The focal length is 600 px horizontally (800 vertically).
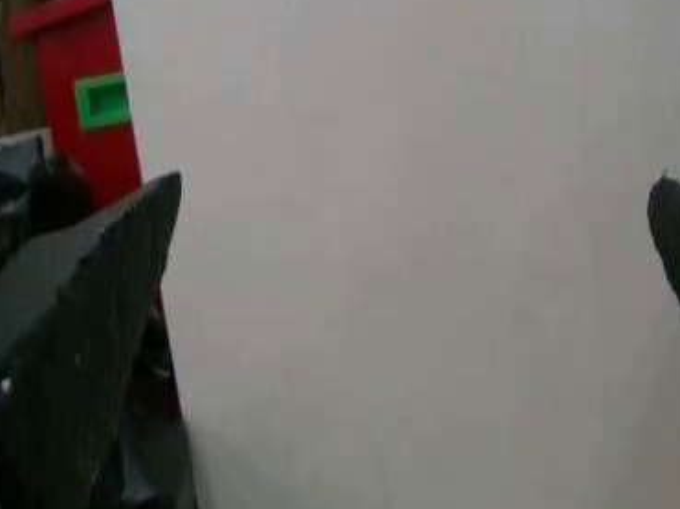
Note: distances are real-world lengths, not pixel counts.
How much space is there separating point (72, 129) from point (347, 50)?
0.347 meters

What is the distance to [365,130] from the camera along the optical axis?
429mm

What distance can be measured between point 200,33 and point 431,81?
0.172 m

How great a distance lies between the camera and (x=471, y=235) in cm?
43.2

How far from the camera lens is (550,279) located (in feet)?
1.407

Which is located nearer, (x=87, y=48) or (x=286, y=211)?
(x=286, y=211)

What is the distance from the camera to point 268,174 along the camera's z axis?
1.463ft

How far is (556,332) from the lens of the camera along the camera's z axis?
0.435m

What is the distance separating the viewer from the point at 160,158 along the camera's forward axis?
458 mm

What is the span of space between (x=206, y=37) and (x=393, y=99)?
0.142m

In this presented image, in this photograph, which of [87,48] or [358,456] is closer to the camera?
[358,456]

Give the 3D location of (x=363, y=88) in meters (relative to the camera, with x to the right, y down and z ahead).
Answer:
(0.018, -0.090, 0.423)

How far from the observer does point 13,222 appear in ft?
1.576

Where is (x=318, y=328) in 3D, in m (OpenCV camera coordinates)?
(-0.016, 0.042, 0.463)

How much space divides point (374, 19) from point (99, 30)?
0.327 meters

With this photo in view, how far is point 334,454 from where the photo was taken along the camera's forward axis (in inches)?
18.93

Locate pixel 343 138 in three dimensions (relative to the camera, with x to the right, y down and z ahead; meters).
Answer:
(0.003, -0.064, 0.432)

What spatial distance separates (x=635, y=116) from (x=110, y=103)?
0.491 meters

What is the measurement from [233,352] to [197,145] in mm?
125

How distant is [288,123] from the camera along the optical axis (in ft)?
1.431
